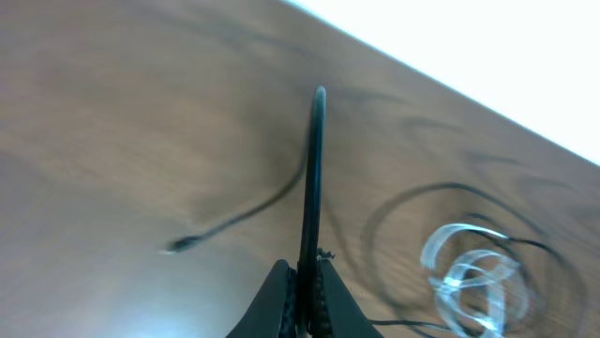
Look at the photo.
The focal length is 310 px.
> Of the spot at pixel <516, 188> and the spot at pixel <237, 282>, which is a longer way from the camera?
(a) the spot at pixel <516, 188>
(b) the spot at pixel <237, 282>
a
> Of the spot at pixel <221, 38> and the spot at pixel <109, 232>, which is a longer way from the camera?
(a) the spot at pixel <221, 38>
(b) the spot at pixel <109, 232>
a
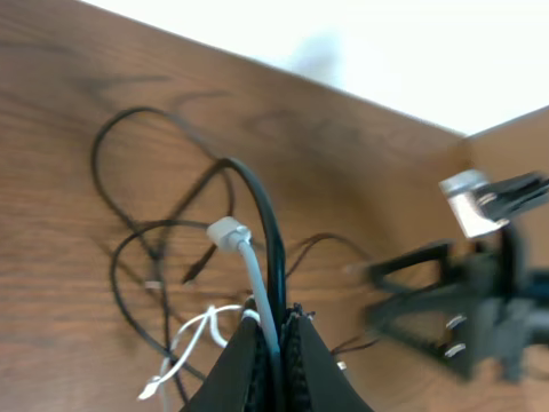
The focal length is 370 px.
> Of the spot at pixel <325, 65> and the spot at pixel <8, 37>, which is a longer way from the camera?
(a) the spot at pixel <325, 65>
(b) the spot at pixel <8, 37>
a
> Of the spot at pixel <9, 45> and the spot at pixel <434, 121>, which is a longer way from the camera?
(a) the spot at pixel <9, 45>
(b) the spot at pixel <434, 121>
b
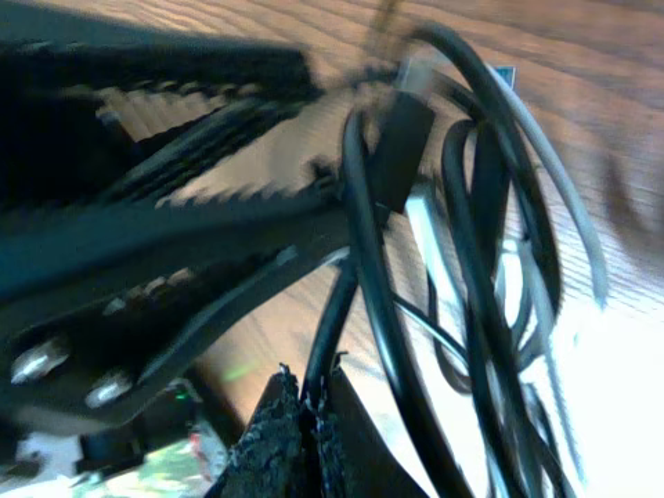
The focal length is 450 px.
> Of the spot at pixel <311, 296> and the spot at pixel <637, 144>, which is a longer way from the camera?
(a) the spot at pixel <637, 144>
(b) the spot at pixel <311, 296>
b
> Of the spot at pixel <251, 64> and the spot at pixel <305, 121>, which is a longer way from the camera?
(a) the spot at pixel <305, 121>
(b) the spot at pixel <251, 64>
a
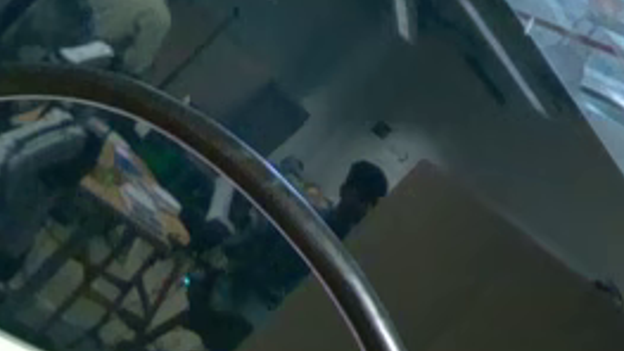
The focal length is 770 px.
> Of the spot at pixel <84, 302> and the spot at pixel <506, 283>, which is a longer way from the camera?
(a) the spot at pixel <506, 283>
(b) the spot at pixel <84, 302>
a
